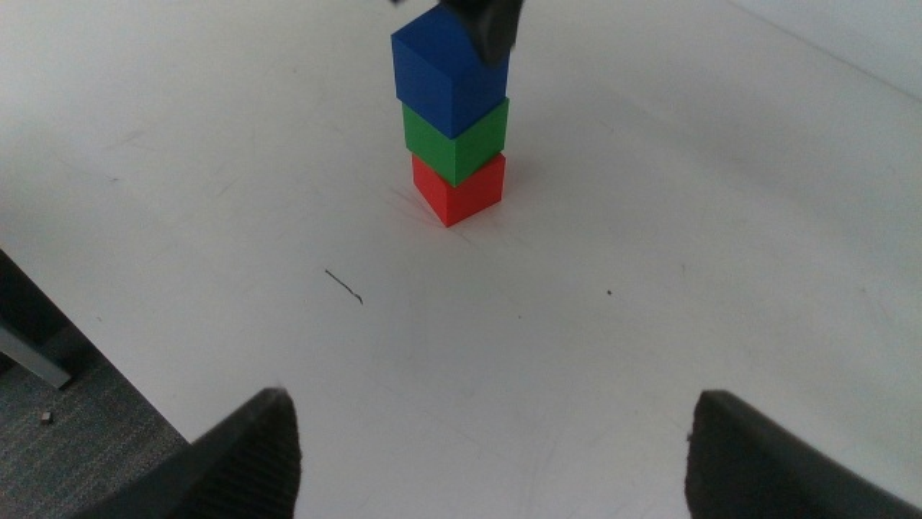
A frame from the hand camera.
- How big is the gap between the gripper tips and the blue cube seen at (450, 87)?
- 0.276 m
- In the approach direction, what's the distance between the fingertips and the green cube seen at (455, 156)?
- 0.310 m
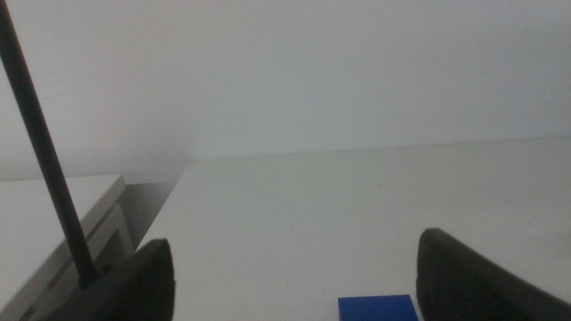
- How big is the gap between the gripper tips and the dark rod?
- 0.366 m
